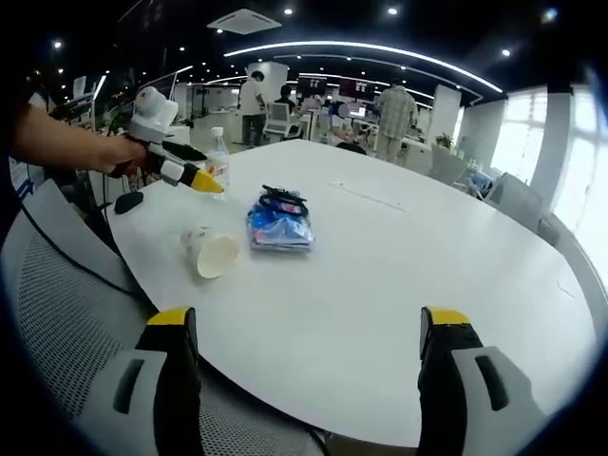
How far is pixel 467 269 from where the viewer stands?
0.352m

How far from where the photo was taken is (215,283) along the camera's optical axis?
269 millimetres

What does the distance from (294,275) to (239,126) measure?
4.409 m

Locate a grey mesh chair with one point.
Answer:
[66,313]

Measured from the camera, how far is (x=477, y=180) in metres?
1.959

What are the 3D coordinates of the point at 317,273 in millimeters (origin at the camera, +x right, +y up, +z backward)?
(17, -77, -317)

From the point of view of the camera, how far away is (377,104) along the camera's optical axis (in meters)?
2.355

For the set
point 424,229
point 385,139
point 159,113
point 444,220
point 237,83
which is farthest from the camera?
point 237,83

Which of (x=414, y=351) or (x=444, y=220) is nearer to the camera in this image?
(x=414, y=351)

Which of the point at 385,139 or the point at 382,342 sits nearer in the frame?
the point at 382,342

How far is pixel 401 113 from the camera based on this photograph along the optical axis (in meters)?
2.131

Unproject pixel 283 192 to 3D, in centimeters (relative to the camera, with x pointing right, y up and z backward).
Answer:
(-5.4, 7.5, -45.4)

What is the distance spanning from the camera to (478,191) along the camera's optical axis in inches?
70.92

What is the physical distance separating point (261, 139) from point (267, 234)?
11.755 ft

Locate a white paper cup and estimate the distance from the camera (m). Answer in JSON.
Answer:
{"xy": [211, 254], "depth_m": 0.259}

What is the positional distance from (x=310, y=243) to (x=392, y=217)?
0.931 ft

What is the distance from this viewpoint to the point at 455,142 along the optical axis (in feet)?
13.090

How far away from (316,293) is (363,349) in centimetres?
10.7

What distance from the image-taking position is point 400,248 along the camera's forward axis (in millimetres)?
395
